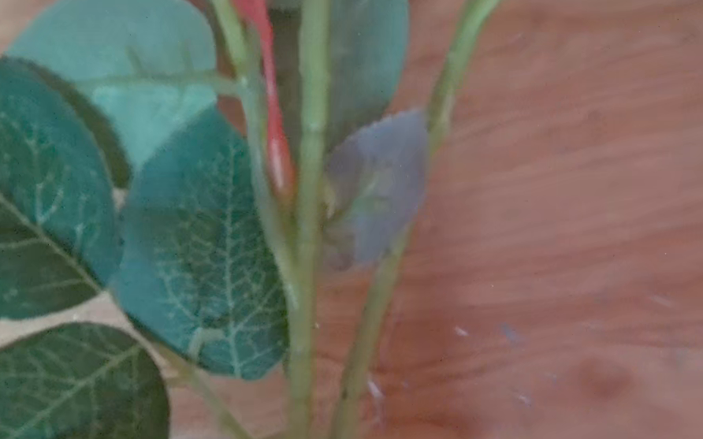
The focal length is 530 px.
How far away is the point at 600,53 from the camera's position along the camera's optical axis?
0.118 metres

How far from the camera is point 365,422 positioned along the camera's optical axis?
11.2 centimetres

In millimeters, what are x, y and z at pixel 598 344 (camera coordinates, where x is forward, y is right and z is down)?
(111, 50, 25)

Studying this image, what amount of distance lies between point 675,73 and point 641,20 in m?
0.012

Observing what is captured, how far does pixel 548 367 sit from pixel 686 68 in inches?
2.45

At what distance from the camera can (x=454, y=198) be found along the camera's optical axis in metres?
0.117

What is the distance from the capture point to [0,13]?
0.430 feet

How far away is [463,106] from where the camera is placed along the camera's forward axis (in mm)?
119

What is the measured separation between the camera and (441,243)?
0.116 meters

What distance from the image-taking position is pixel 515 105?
0.118 m

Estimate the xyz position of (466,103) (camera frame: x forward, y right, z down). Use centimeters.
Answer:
(11.9, 2.4, -2.2)

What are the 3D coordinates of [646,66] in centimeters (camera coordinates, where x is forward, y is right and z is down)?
(11.7, 5.9, -2.8)

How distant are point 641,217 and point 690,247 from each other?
1.1cm

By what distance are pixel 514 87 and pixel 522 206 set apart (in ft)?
0.077

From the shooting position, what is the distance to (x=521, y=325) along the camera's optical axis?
4.42 inches

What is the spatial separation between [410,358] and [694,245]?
0.198 feet

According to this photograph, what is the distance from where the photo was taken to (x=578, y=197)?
11.5cm

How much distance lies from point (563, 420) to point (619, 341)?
19 mm
